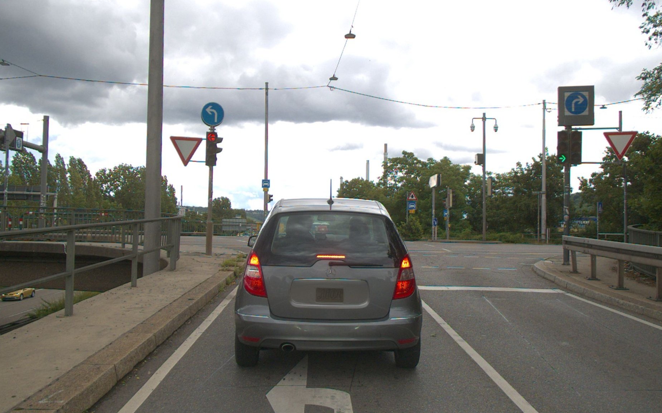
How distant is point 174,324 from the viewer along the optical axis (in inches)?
259

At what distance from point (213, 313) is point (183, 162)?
7.90 metres

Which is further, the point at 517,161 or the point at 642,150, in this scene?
the point at 517,161

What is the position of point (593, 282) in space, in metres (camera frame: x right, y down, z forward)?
(5.12, 1.42, 11.19)

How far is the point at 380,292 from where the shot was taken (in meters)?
5.03

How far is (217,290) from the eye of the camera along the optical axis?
944 centimetres

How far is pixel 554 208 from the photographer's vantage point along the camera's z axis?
48.7 m

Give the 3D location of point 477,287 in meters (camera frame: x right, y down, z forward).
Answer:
(2.85, 1.52, 11.23)

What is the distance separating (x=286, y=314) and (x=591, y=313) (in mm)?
5671

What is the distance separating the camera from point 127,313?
6.95 metres

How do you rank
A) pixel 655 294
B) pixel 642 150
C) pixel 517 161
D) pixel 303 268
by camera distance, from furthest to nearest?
pixel 517 161 > pixel 642 150 > pixel 655 294 > pixel 303 268

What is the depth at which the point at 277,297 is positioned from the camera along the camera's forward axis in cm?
506

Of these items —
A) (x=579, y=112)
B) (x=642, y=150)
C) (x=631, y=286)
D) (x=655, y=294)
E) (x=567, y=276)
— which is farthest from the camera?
(x=642, y=150)

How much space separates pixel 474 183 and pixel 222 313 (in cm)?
5167

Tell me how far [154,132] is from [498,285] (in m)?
7.51

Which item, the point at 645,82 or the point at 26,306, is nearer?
the point at 645,82

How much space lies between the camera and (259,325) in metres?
5.00

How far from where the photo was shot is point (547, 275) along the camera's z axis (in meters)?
13.5

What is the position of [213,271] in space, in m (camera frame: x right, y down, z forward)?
(-2.37, 1.25, 11.70)

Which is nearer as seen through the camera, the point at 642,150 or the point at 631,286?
the point at 631,286

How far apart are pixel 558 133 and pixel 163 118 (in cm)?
1017

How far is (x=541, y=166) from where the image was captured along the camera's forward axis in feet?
162

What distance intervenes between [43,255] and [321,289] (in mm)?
15254
